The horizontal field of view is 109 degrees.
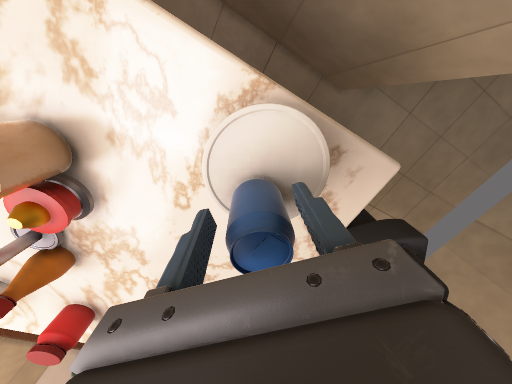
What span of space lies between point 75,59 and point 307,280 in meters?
0.322

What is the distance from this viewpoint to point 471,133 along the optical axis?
1.184m

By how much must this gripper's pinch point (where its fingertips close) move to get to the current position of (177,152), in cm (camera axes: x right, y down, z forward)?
(-10.9, -6.8, 10.5)

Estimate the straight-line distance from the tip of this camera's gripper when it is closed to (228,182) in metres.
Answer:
0.061

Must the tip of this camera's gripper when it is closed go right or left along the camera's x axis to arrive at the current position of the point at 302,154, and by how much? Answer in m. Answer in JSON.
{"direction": "right", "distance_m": 0.052}

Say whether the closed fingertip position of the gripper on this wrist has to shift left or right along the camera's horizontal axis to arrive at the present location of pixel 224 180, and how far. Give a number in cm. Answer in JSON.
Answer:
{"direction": "left", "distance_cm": 3.2}

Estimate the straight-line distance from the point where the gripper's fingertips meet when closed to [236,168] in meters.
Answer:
0.060

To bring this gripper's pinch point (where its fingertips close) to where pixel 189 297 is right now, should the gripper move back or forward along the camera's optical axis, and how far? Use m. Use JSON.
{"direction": "back", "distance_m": 0.089}

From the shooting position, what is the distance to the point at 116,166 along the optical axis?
0.265 metres

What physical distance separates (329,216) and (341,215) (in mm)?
250

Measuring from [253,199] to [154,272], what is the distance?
33.6 cm

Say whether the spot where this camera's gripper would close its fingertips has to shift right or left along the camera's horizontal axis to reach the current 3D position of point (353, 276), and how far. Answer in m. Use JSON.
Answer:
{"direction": "right", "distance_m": 0.032}

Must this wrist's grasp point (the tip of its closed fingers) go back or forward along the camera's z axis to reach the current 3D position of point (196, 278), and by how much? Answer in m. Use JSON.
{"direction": "back", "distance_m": 0.049}

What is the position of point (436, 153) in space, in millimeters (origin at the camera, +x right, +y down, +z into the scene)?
(1234, -263, 1237)

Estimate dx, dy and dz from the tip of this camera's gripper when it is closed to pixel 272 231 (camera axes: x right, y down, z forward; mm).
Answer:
(14, 15, -33)

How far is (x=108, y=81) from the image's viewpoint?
0.217 meters

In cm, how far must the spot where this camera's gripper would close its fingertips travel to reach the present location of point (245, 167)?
5.8

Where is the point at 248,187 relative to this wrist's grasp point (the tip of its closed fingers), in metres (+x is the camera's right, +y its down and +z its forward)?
(-0.004, -0.016, 0.018)

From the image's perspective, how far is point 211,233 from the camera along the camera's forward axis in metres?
0.142

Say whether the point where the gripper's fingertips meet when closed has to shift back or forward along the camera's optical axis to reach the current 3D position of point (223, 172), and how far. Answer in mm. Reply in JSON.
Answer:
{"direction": "forward", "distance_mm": 44}
